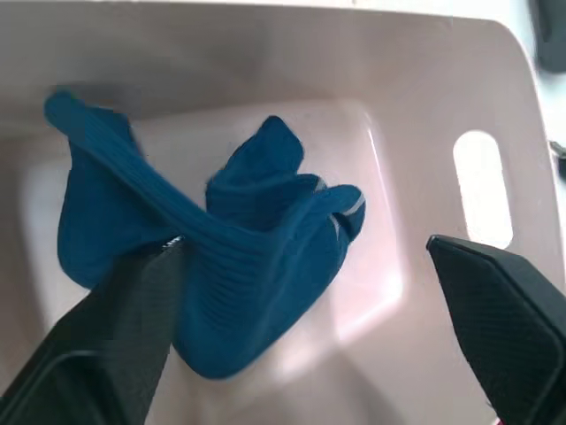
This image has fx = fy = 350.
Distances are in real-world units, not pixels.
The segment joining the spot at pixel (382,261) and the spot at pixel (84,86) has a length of 19.6 centimetres.
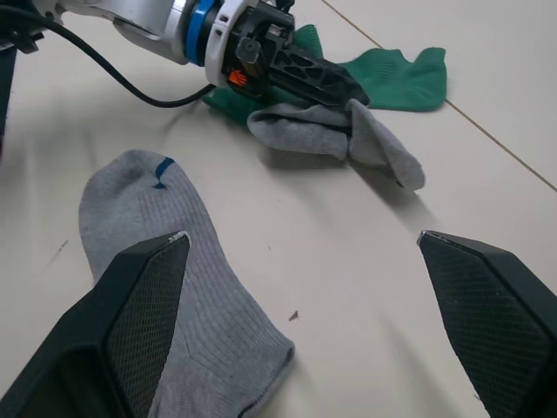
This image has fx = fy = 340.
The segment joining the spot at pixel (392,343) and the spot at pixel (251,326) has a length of 7.2 centimetres.
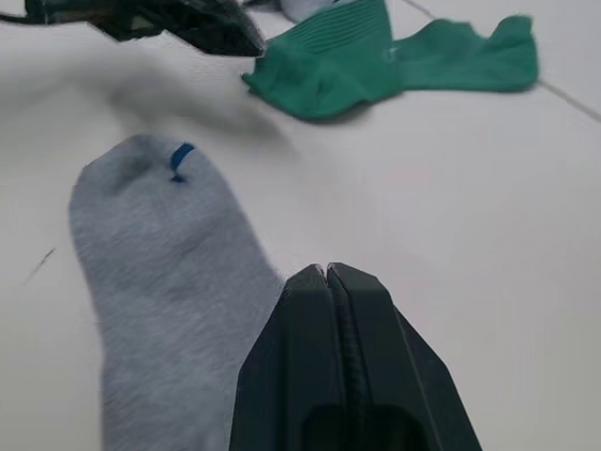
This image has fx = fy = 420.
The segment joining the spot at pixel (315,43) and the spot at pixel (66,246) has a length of 20.8 centimetres.
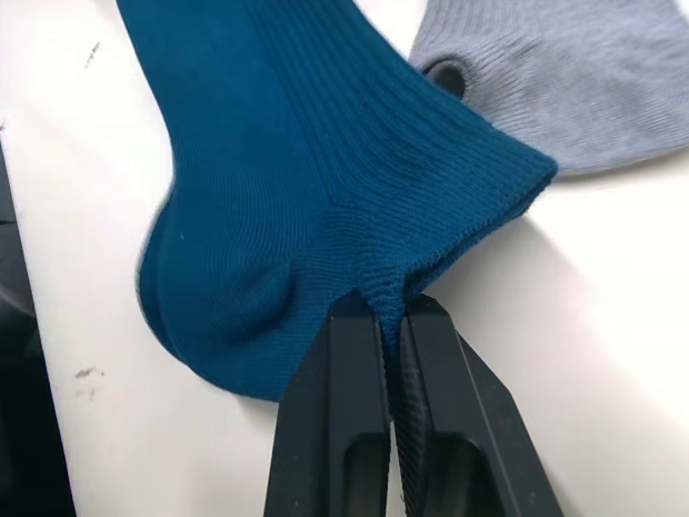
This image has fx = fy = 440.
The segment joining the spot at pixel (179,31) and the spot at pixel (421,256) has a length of 14.0 centimetres.
